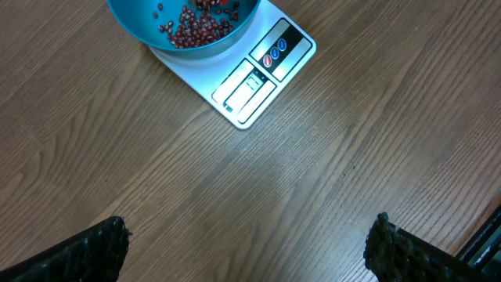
**Does the TCP fall short of the blue bowl at column 133, row 11 after 20 in along its heading? Answer yes or no.**
no

**Given the wrist camera frame, should the end effector be moved up or down to point directly at the blue bowl at column 133, row 11?**
up

**How far should the hand move laterally to line up with the white scale at column 239, row 78 in inches?**
left: 0.6

**sideways offset the blue bowl at column 133, row 11 vs gripper
(in inches)**
left: 5.2

**tcp to the white scale at column 239, row 78 along the approach axis, how far
(in inches)**
10.1

